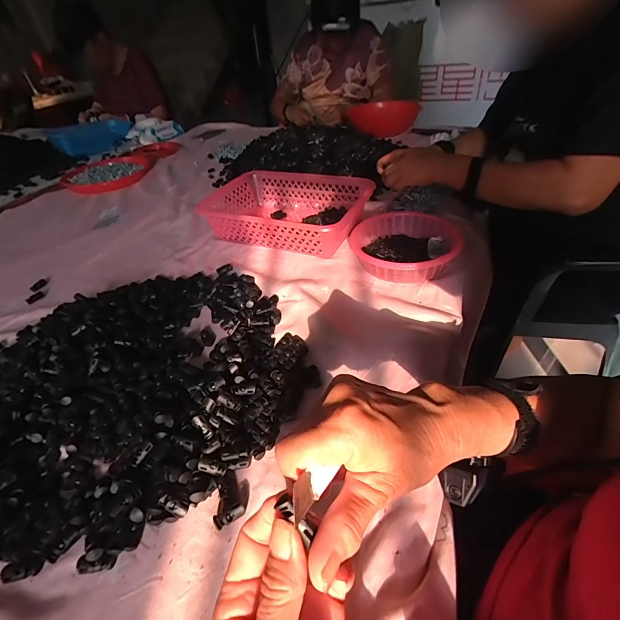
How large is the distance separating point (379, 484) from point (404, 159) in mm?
644

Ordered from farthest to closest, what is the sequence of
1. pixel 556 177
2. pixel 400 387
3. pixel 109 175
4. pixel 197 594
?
pixel 109 175
pixel 556 177
pixel 400 387
pixel 197 594

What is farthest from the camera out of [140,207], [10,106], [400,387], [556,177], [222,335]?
[10,106]

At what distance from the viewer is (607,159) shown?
509 mm

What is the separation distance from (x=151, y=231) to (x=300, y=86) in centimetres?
91.4

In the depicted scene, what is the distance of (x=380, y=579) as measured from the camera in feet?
0.86

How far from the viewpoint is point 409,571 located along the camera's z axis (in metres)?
0.27

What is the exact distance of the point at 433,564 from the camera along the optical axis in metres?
0.28

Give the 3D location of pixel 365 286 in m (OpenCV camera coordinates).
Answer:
(0.085, -0.037, 0.540)

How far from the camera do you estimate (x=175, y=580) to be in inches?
10.97

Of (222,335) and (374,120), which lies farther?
(374,120)

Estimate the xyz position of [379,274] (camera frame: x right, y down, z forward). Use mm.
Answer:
(106, -55, 536)

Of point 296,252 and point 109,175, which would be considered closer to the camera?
point 296,252

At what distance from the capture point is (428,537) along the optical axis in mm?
287

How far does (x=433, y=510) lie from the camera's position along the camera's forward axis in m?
0.30

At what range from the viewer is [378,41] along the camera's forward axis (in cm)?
113.6

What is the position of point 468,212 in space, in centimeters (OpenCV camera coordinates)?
(31.2, -19.3, 68.8)

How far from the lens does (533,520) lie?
30.2 centimetres

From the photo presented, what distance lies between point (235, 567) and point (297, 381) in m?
0.23

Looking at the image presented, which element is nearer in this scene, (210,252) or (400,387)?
(400,387)

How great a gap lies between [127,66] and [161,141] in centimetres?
45.5

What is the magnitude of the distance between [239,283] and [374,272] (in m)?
0.21

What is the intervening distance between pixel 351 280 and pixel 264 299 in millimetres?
139
